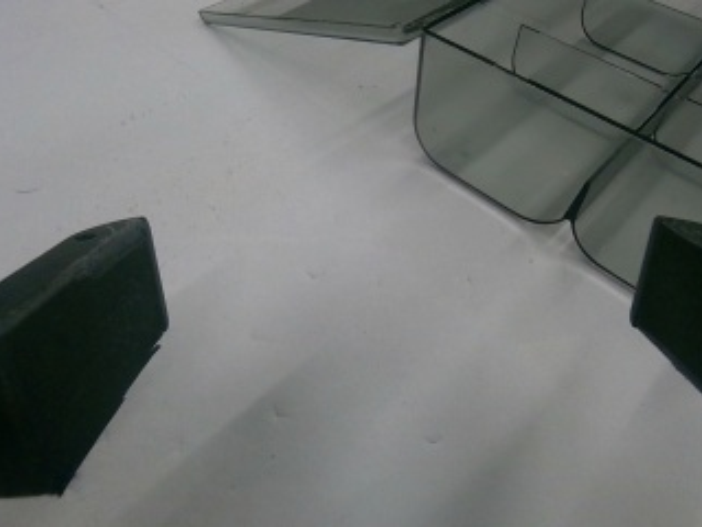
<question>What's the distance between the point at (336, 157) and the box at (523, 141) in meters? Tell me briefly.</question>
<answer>The point at (336, 157) and the box at (523, 141) sit about 0.063 m from each other.</answer>
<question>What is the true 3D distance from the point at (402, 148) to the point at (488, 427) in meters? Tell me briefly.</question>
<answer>Measured in 3D, the distance from the point at (402, 148) to the point at (488, 427) is 0.102 m.</answer>
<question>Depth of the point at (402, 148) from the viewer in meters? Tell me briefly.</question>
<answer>From the viewpoint of this photo, the point at (402, 148) is 0.173 m away.</answer>
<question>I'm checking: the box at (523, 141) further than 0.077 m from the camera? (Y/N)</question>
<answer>Y.</answer>
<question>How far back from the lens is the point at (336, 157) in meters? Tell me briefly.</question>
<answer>The point at (336, 157) sits 0.169 m from the camera.</answer>
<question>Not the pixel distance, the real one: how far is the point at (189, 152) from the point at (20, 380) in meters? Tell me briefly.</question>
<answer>The point at (189, 152) and the point at (20, 380) are 0.125 m apart.</answer>
